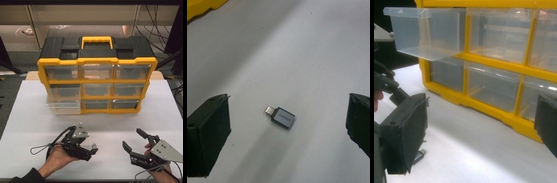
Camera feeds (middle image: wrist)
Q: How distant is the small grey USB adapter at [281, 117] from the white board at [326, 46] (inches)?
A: 4.4 in
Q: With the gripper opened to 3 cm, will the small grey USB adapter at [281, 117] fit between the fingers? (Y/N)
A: Y
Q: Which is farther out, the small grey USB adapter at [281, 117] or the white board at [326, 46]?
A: the white board
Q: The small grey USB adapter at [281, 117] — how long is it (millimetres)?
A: 27 mm
